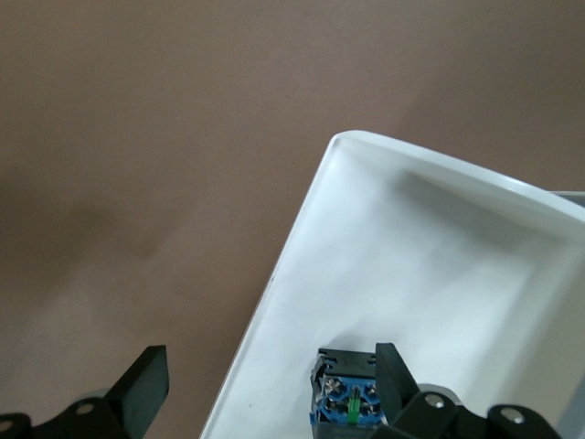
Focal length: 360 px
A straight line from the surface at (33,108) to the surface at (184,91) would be 16.1 cm long.
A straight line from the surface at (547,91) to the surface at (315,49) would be 26.6 cm long.
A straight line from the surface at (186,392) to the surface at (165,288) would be 13.0 cm long.
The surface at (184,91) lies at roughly 37.8 cm from the camera.
